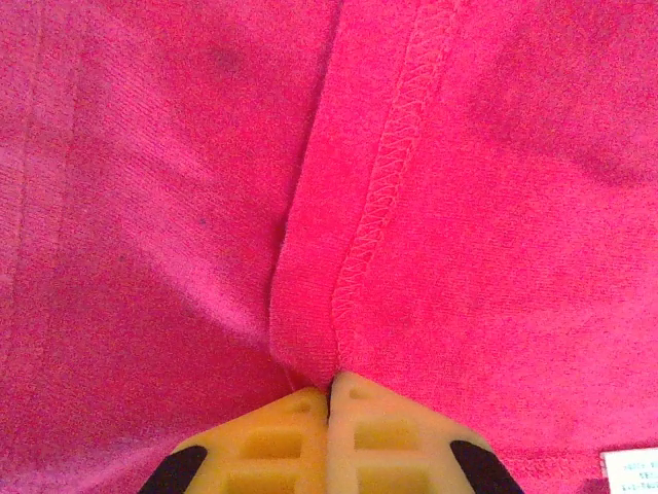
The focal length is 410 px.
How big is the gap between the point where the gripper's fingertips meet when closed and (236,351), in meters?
0.024

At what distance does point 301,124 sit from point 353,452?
0.061 m

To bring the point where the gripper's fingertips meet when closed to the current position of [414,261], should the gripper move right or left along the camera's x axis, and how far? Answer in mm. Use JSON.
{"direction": "right", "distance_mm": 20}

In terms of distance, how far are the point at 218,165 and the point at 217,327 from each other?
0.036 m

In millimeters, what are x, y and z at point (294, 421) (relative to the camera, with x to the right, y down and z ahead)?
(-5, 31, 72)

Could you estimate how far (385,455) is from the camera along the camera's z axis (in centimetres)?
6.0

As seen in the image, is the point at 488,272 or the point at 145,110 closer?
the point at 145,110

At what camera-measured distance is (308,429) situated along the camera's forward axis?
70 mm

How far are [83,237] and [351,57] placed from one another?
64 millimetres

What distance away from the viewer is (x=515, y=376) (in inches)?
4.15

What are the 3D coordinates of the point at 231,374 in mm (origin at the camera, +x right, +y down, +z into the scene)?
(-22, 30, 95)

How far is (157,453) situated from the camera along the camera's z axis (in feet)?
0.320

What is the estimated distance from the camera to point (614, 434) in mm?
118

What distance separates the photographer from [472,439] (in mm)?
64

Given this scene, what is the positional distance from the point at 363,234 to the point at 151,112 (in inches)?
1.91

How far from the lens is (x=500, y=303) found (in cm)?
9.8

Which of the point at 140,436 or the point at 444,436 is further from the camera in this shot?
the point at 140,436

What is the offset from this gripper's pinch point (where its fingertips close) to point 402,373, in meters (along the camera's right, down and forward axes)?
(0.018, -0.004, 0.007)

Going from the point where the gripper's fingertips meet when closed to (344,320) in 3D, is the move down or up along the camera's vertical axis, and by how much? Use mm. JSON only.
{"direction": "up", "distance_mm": 18}

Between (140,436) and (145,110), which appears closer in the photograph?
(145,110)

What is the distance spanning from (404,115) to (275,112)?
1.05 inches

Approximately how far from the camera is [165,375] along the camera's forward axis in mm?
93

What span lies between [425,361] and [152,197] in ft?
0.240

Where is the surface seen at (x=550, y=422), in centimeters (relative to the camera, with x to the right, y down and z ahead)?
(6.4, 4.9, 11.3)

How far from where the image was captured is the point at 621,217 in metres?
0.097
